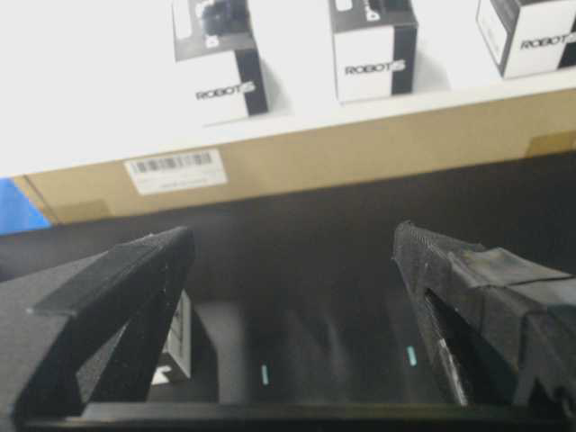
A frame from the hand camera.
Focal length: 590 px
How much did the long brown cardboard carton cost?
I can't tell its price from the photo.
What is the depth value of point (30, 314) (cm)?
The camera is separated from point (30, 314) by 8.7 cm.
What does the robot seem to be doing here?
Probably picking or placing small boxes
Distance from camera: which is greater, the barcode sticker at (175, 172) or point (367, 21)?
Of the pair the barcode sticker at (175, 172) and point (367, 21), the one farther out is the barcode sticker at (175, 172).
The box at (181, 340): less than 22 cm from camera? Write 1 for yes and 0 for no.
0
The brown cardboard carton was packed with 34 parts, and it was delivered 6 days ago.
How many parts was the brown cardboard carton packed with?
34 parts
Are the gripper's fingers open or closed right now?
The gripper is open, with a wide gap between its fingers.
